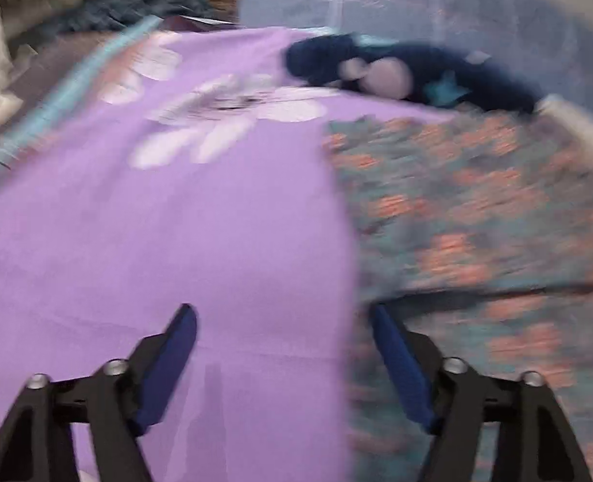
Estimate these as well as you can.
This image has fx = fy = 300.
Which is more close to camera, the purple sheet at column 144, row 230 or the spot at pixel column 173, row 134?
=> purple sheet at column 144, row 230
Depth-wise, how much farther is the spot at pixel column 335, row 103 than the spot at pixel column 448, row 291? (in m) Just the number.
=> 0.163
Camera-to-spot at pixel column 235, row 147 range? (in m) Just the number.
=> 0.245
